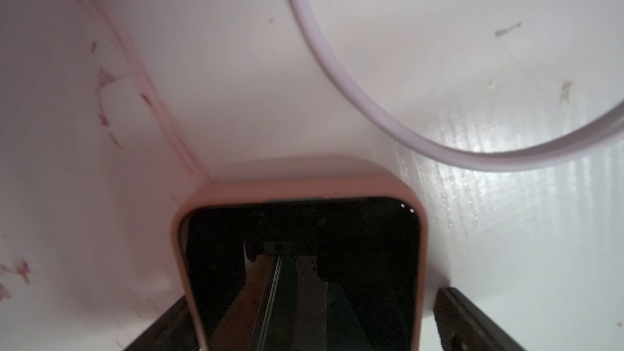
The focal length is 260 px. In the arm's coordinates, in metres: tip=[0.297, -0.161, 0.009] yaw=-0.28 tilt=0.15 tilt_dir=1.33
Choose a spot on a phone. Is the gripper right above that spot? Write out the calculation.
Phone: pixel (301, 257)
Where the gripper would land: (321, 301)
Error right in the image ≈ -0.006 m
Error up in the image ≈ 0.027 m
Image right, in the arm's axes = (cos(yaw), sin(yaw)) = (cos(-0.28), sin(-0.28)) = (0.961, -0.276)
Image up, in the arm's axes = (-sin(yaw), cos(yaw)) = (0.276, 0.961)
Move = error right × image right + error up × image up = -0.006 × (0.961, -0.276) + 0.027 × (0.276, 0.961) = (0.002, 0.028) m
New position = tip + move = (0.297, -0.161) + (0.002, 0.028) = (0.299, -0.133) m
Length of the move = √(0.002² + 0.028²) = 0.028 m
Lined up (within 0.02 m)? 0.028 ≥ 0.02, so no
